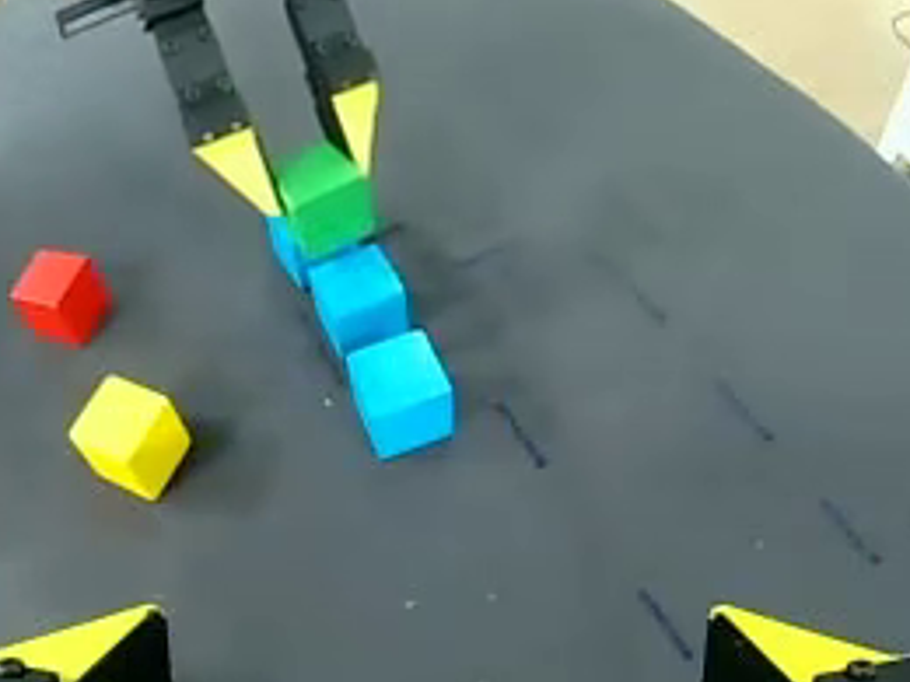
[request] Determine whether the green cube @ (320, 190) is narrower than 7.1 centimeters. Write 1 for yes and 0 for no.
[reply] 1
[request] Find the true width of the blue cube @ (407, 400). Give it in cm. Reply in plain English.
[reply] Probably around 3.4 centimeters.
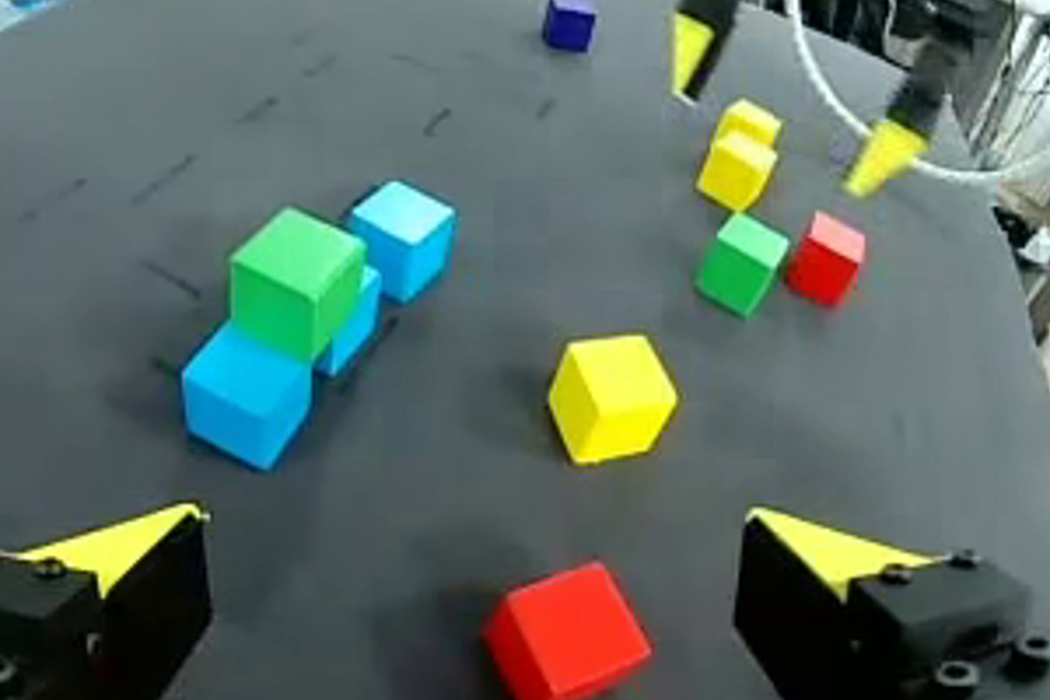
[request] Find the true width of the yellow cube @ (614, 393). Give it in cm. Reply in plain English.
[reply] Probably around 4.2 centimeters.
